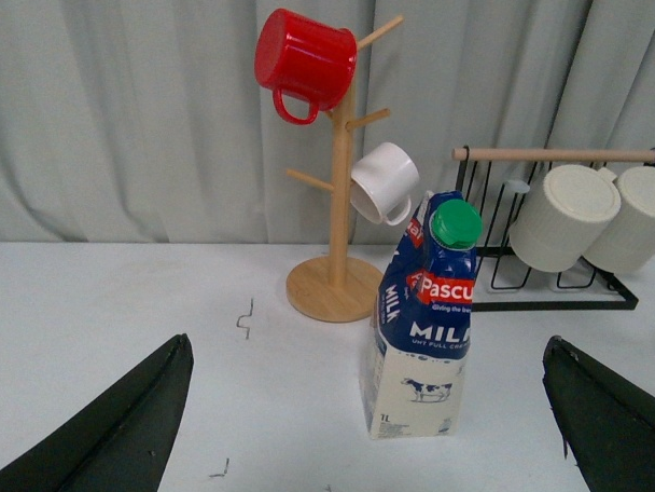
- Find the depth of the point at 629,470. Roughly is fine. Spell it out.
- Eight centimetres
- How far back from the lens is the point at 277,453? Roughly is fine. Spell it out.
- Thirty-five centimetres
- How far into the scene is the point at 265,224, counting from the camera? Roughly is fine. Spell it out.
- Sixty-one centimetres
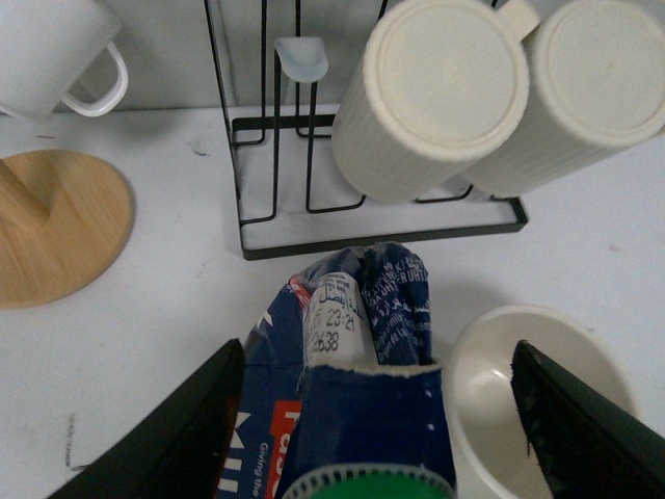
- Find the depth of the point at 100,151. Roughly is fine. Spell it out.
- Thirty-three centimetres
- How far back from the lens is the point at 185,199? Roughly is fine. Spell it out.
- Thirty-one centimetres
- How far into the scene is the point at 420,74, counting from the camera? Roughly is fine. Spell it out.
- Seventeen centimetres
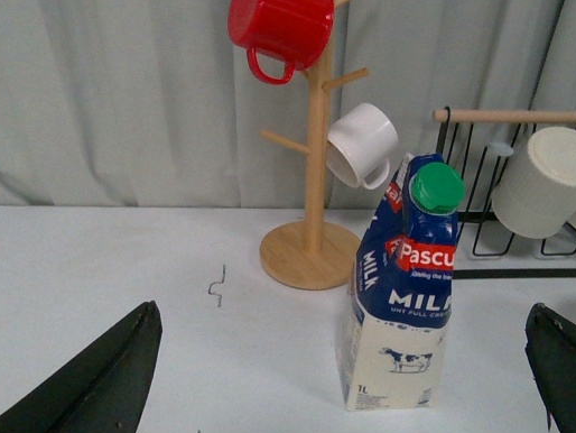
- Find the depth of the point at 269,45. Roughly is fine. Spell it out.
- Thirty-seven centimetres
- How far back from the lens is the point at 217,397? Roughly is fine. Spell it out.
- Thirty-eight centimetres
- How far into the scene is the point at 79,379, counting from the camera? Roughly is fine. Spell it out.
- Seven centimetres
